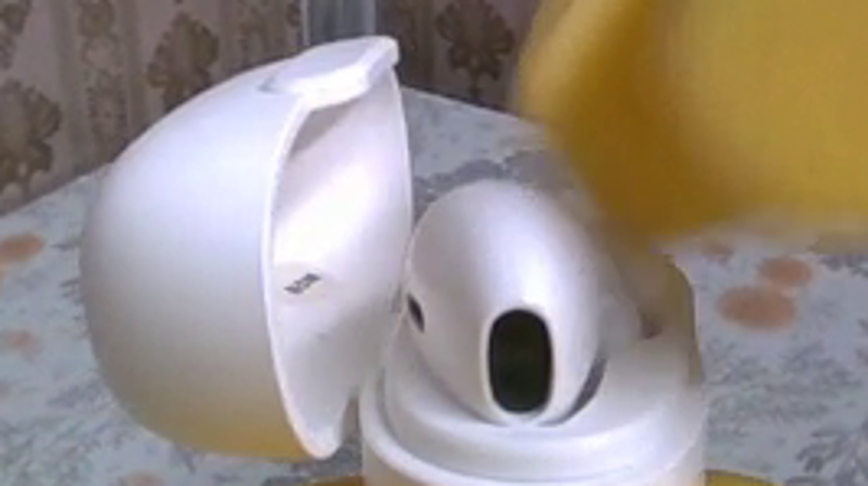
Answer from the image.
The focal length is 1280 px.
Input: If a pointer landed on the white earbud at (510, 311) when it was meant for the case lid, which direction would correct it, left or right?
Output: left
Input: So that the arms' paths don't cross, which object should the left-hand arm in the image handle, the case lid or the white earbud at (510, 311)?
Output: the case lid
